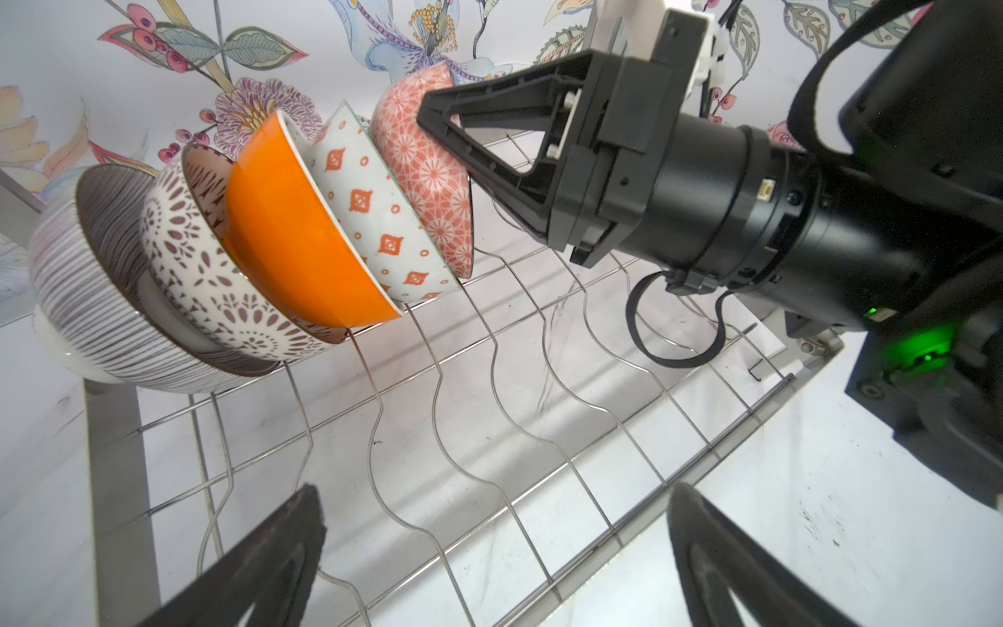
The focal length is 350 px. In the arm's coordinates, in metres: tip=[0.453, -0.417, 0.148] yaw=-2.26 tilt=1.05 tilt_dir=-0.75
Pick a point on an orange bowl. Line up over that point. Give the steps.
Orange bowl: pixel (293, 238)
Going straight down, the gripper lands at: (471, 533)
Gap right in the image: about -0.084 m
Gap up in the image: about 0.098 m
Image right, in the arm's axes = (cos(yaw), sin(yaw)) = (cos(-2.26), sin(-2.26)) = (-0.636, -0.772)
Image up, in the arm's axes = (-sin(yaw), cos(yaw)) = (0.772, -0.636)
Move = gap right * image right + gap up * image up = -0.084 * (-0.636, -0.772) + 0.098 * (0.772, -0.636) = (0.129, 0.003) m
Goal = tip + move = (0.453, -0.417) + (0.129, 0.003) = (0.582, -0.414) m
Distance to move = sqrt(0.129^2 + 0.003^2) = 0.129 m
Lined up before the move (within 0.02 m)? 0.129 >= 0.02, so no
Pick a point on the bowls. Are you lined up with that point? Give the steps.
Bowls: pixel (374, 217)
Going straight down, the gripper lands at: (471, 533)
Gap right in the image: about -0.053 m
Gap up in the image: about 0.113 m
Image right, in the arm's axes = (cos(yaw), sin(yaw)) = (cos(-2.26), sin(-2.26)) = (-0.636, -0.772)
Image up, in the arm's axes = (-sin(yaw), cos(yaw)) = (0.772, -0.636)
Move = gap right * image right + gap up * image up = -0.053 * (-0.636, -0.772) + 0.113 * (0.772, -0.636) = (0.121, -0.031) m
Goal = tip + move = (0.453, -0.417) + (0.121, -0.031) = (0.574, -0.448) m
Distance to move = sqrt(0.121^2 + (-0.031)^2) = 0.125 m
Lined up (within 0.02 m)? 0.125 >= 0.02, so no
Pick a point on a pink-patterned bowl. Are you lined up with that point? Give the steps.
Pink-patterned bowl: pixel (429, 179)
Going straight down, the gripper lands at: (471, 533)
Gap right in the image: about -0.029 m
Gap up in the image: about 0.133 m
Image right, in the arm's axes = (cos(yaw), sin(yaw)) = (cos(-2.26), sin(-2.26)) = (-0.636, -0.772)
Image up, in the arm's axes = (-sin(yaw), cos(yaw)) = (0.772, -0.636)
Move = gap right * image right + gap up * image up = -0.029 * (-0.636, -0.772) + 0.133 * (0.772, -0.636) = (0.121, -0.062) m
Goal = tip + move = (0.453, -0.417) + (0.121, -0.062) = (0.574, -0.479) m
Distance to move = sqrt(0.121^2 + (-0.062)^2) = 0.136 m
Lined up (within 0.02 m)? 0.136 >= 0.02, so no
